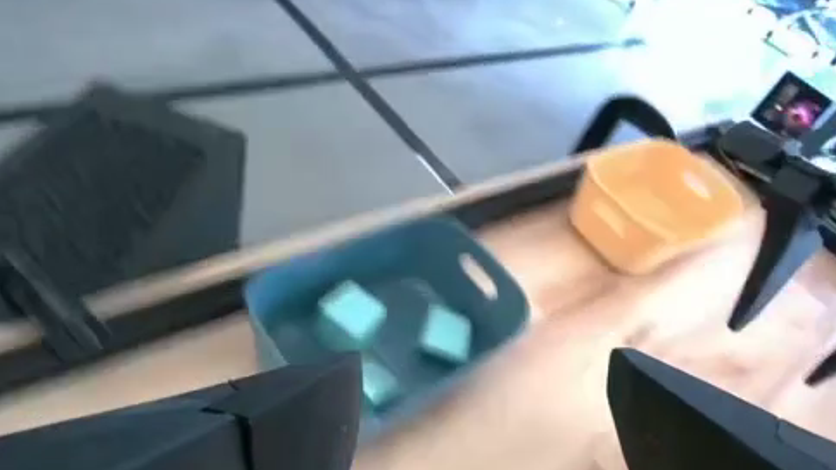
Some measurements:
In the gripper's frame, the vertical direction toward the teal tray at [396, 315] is down.
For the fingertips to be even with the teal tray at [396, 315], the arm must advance 0.252 m.
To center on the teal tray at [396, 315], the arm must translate left.
